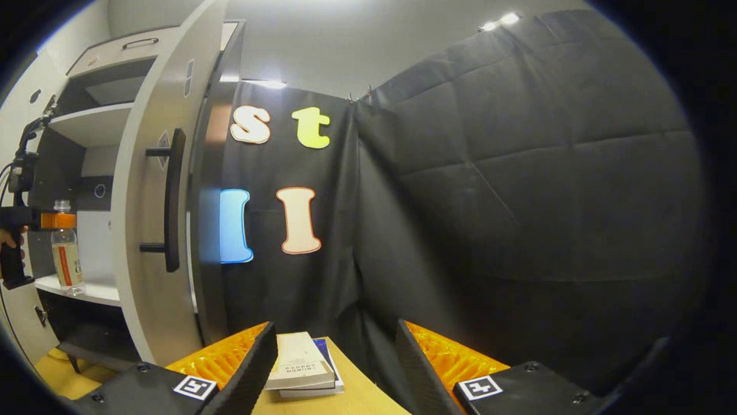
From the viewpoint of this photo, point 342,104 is 50.7 inches away.
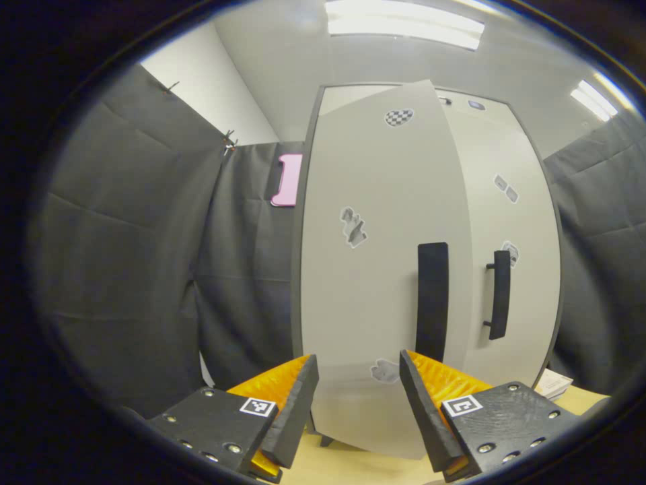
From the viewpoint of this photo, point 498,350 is 8.5 inches away.
